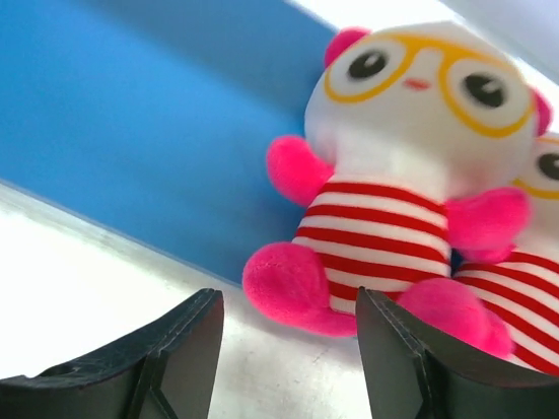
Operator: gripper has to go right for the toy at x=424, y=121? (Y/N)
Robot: Y
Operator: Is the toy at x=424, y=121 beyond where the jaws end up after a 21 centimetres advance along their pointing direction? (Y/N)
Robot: N
